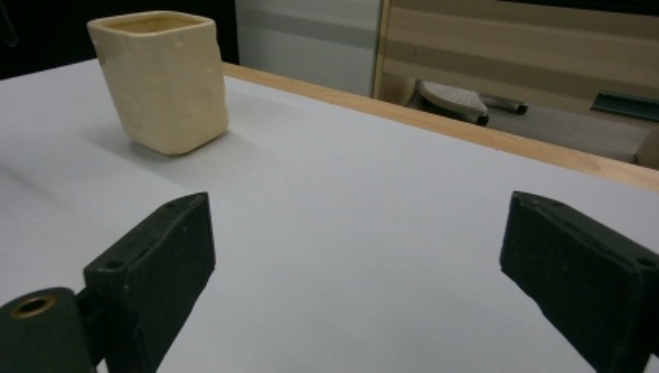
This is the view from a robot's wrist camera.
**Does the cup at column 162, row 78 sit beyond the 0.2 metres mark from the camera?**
yes

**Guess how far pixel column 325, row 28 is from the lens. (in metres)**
Its depth is about 1.465 metres.

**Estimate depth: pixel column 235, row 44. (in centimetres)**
Around 156.4 centimetres.

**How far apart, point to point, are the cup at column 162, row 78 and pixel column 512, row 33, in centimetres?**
Just about 126.4 centimetres.

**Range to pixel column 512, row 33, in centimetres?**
That's 116.2 centimetres.

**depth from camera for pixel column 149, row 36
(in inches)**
I'd say 9.8 inches.

